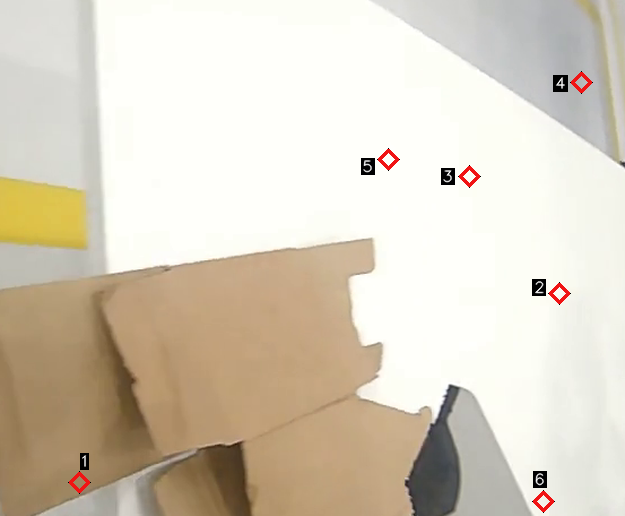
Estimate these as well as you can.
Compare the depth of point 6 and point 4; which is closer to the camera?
Point 6.

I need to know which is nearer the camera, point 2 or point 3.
Point 3.

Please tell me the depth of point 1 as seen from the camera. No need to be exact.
7 inches.

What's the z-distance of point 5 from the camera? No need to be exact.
14 inches.

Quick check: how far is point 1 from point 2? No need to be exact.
21 inches.

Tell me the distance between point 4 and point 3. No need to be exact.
112 inches.

